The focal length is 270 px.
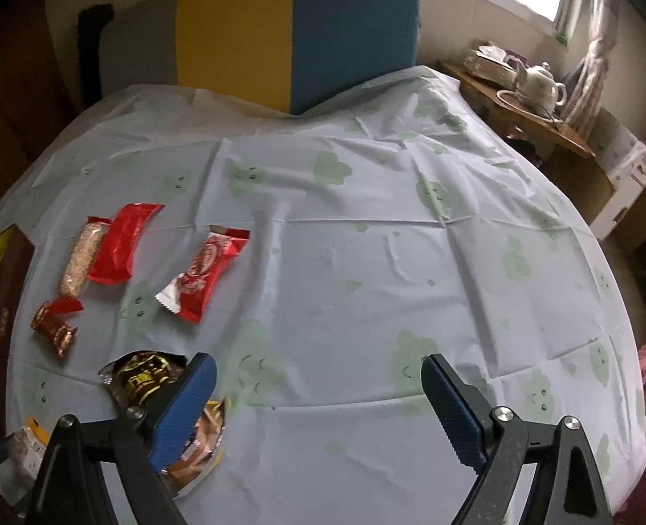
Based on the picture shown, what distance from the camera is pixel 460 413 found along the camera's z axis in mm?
72

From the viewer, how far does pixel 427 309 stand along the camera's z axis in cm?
21.5

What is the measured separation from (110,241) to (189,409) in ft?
0.773

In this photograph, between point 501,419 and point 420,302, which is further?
point 420,302

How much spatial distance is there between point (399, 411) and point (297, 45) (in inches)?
34.51

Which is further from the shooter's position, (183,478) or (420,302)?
(420,302)

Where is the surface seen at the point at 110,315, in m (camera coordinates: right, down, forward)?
(-0.193, 0.045, 0.191)

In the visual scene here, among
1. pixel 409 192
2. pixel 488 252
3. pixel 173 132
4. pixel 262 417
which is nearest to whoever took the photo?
pixel 262 417

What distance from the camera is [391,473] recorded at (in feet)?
0.456

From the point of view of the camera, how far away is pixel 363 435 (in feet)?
0.511

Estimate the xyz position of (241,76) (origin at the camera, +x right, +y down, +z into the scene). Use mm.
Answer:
(-244, -578, 674)

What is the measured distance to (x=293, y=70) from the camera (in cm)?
67.2

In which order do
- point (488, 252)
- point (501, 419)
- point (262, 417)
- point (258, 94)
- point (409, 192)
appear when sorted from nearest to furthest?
point (501, 419), point (262, 417), point (488, 252), point (409, 192), point (258, 94)

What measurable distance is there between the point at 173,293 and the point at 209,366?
128mm

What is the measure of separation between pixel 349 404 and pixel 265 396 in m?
0.059

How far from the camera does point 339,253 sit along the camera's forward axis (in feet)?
0.798

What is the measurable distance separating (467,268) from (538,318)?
97mm

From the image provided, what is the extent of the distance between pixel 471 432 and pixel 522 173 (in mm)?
468

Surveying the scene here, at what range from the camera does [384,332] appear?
0.664ft

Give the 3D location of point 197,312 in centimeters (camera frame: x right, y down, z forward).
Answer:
(-9.7, 3.8, 19.3)

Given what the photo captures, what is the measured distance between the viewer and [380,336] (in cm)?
20.1

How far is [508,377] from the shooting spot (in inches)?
7.00

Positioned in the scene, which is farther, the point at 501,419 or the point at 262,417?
the point at 262,417
